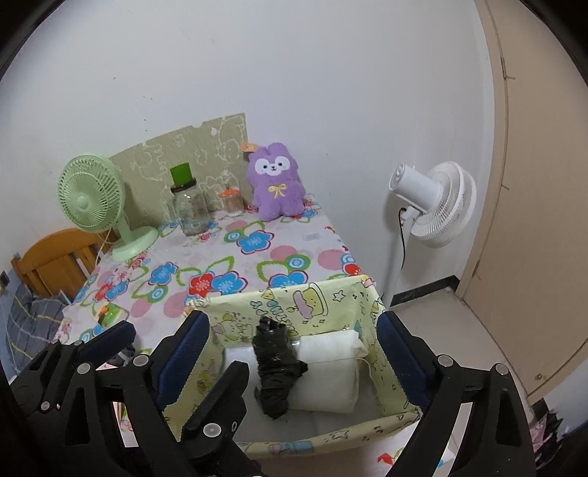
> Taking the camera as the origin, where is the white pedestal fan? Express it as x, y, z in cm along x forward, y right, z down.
[55.0, 43.5, -16.4]
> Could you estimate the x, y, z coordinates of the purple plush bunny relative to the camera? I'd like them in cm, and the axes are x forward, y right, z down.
[54.7, -3.3, -14.6]
